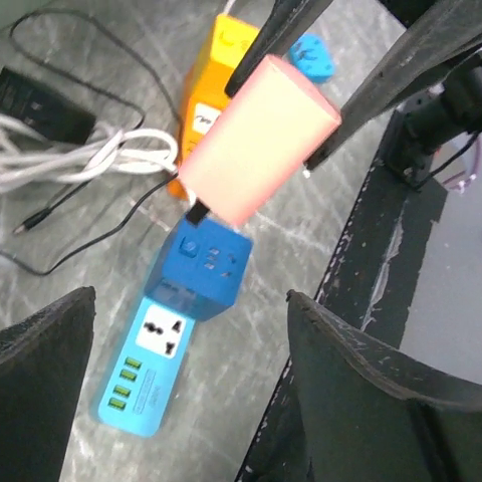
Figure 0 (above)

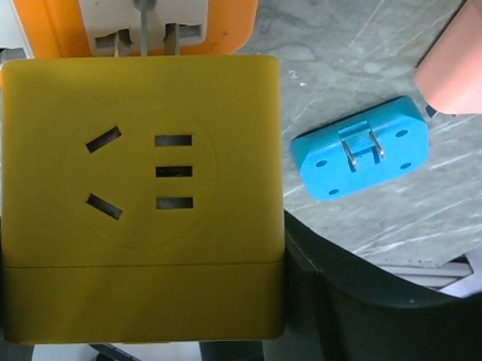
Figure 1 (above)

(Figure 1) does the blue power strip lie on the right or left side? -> right
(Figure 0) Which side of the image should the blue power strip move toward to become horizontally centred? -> right
